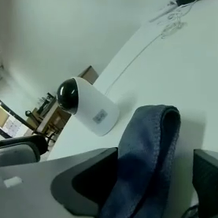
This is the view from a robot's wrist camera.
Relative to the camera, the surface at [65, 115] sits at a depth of 111.9 inches.
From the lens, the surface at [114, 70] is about 18.3 inches away.
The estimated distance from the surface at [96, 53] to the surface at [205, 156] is 59.3 inches.
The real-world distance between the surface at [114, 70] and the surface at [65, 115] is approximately 102.3 inches.
